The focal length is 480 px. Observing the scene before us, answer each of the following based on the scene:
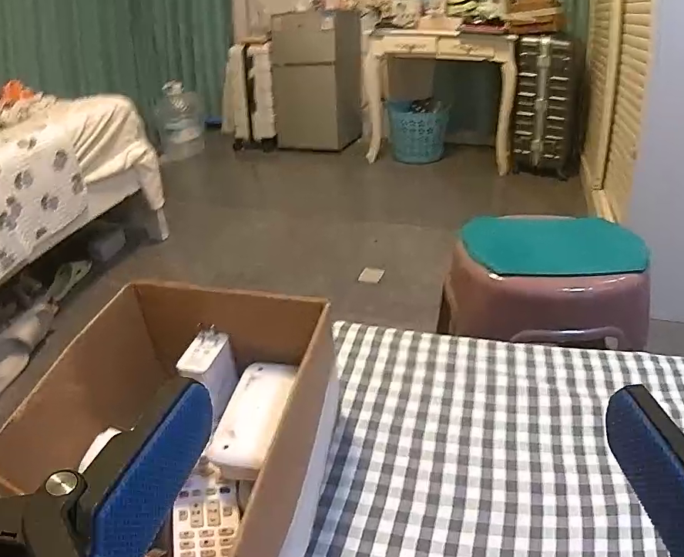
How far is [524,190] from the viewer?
2078mm

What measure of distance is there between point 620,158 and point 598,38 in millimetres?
790

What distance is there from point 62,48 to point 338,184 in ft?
7.517

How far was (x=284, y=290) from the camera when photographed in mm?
1504

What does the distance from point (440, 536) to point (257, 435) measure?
0.467ft

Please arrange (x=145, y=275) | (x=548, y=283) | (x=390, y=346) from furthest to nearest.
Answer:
(x=145, y=275) → (x=548, y=283) → (x=390, y=346)

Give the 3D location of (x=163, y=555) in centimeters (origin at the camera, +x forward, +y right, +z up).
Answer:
(26.6, -12.6, -18.6)

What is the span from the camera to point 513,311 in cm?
64.1

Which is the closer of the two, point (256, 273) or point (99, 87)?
point (256, 273)

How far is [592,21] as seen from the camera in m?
1.965

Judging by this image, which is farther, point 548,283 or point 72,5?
point 72,5

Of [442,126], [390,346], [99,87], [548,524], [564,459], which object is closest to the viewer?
[548,524]

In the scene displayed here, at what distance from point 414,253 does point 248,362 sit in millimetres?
1315

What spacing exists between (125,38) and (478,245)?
11.795 ft

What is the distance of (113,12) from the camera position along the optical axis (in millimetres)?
2921

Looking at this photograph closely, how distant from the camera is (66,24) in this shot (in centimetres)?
257.1

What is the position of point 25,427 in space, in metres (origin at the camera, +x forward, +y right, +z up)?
(0.260, -0.219, -0.103)

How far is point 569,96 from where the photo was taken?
1.954 meters

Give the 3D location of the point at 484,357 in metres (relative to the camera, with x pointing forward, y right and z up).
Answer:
(0.435, 0.134, -0.077)

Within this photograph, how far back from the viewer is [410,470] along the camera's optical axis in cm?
34.1

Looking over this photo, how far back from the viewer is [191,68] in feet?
10.560

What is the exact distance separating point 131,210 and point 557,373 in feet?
5.982
